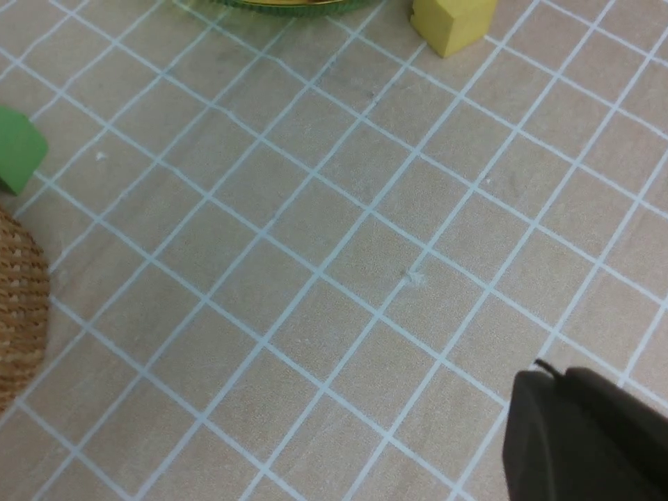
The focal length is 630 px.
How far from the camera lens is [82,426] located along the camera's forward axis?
1.005 ft

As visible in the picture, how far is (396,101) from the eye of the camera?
387 millimetres

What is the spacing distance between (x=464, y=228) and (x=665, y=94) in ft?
0.519

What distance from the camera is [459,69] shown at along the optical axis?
398 millimetres

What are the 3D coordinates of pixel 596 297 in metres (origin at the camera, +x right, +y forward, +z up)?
(0.140, 0.341, -0.025)

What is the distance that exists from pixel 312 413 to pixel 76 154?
20.5cm

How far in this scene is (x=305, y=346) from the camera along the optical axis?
0.326 metres

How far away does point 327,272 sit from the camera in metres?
0.342

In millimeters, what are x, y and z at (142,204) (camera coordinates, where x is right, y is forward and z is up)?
(-109, 355, 26)

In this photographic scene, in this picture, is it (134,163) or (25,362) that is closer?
(25,362)

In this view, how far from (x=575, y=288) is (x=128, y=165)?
260mm

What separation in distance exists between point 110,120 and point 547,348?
0.922ft

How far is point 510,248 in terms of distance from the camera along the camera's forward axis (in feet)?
1.152

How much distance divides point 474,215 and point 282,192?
10.9 cm

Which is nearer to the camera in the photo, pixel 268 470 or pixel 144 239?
pixel 268 470

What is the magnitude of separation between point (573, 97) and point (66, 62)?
0.315m

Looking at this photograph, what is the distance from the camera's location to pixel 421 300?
13.29 inches

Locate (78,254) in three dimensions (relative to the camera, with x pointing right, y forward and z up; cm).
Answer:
(-14.0, 34.2, -0.2)

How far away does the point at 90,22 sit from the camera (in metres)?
0.406

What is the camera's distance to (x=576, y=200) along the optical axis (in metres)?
0.364
